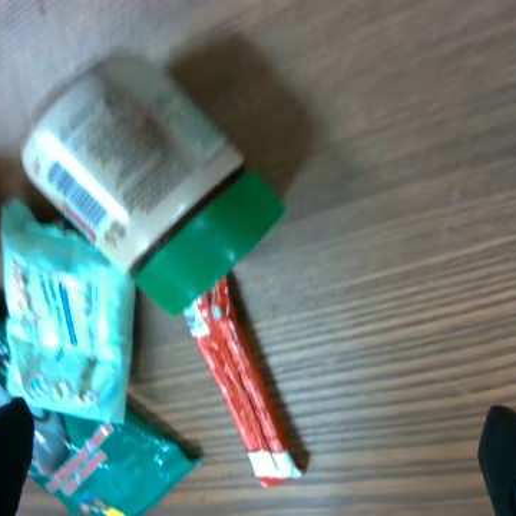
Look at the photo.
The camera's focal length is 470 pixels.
Numbering the items starting from the image's right edge, which gets number 1, the green lid at [227, 228] or the green-lidded jar at [132, 162]?
A. the green lid
B. the green-lidded jar

A.

Which side of the green lid at [227, 228] is the inner side, facing the green-lidded jar at [132, 162], in the image, left or right?
A. right
B. left

B.

